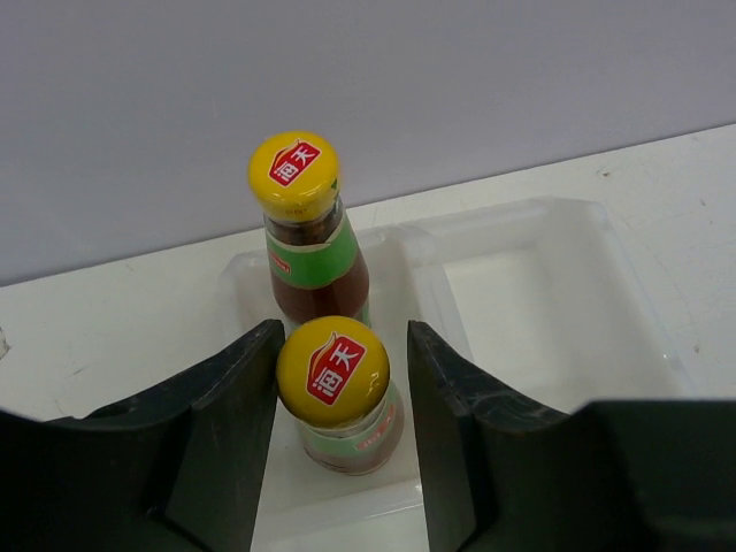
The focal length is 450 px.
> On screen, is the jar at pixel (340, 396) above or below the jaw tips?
The jar at pixel (340, 396) appears below the jaw tips in the shot.
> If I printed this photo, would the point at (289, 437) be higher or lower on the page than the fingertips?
In the photo, the point at (289, 437) appears lower than the fingertips.
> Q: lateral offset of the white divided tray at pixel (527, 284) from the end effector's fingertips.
Estimate: 13.3 cm to the right.
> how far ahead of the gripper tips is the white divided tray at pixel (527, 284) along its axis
About 13.6 cm, forward only.
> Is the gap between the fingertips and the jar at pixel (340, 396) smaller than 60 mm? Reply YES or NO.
YES
